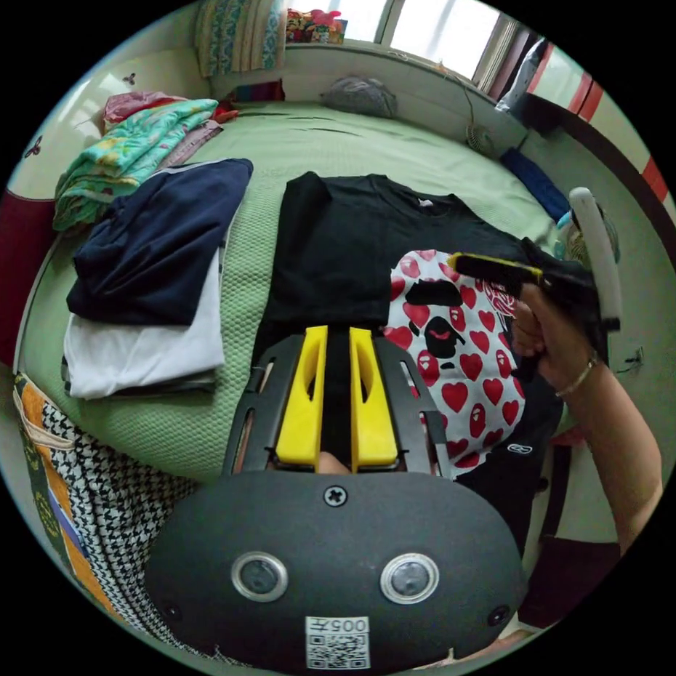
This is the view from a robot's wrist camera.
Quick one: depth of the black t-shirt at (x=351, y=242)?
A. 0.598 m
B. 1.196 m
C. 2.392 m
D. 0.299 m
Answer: D. 0.299 m
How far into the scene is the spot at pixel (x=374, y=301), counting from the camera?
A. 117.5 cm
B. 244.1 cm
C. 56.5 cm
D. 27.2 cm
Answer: D. 27.2 cm
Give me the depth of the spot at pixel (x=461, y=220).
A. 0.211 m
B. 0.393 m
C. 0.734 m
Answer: B. 0.393 m
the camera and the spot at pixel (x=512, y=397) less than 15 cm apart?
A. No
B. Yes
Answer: A. No
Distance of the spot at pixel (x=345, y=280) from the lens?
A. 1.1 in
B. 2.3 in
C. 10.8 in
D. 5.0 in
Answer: C. 10.8 in
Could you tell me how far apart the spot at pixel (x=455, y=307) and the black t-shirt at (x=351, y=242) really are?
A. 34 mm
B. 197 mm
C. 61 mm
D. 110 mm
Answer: B. 197 mm
